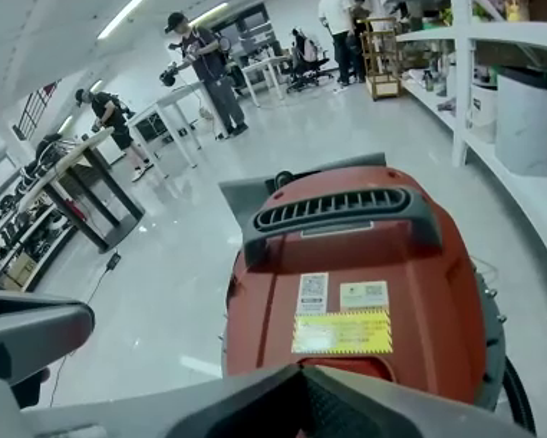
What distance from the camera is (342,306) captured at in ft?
0.39

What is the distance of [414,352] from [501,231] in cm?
76.4

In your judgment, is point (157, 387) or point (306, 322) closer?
point (306, 322)

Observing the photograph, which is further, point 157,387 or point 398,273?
point 157,387

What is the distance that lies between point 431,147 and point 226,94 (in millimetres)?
2261

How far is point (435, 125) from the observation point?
118.2 cm

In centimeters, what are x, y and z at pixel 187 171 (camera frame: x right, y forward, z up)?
(-90.1, 226.8, 50.8)

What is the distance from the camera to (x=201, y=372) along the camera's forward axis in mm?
541

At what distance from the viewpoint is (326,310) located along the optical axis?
120mm

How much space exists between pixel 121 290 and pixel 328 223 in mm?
1350

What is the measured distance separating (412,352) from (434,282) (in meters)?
0.05

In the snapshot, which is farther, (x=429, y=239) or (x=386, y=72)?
(x=386, y=72)

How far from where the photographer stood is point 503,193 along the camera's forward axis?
0.58m

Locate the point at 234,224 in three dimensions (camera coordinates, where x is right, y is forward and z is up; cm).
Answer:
(-19.2, 108.1, -2.6)

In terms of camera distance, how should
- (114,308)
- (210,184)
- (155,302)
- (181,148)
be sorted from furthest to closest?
1. (181,148)
2. (210,184)
3. (114,308)
4. (155,302)

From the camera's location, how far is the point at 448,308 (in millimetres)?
91

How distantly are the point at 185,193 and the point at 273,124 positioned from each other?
1.31 meters

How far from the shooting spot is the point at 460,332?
0.08m

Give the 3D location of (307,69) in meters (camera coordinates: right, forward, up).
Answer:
(0.593, 3.990, 2.992)

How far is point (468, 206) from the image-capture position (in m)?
0.61

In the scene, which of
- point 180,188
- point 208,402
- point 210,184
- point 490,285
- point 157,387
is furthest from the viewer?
point 180,188

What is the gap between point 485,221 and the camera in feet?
1.75

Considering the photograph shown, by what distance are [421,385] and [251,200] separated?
0.33 metres
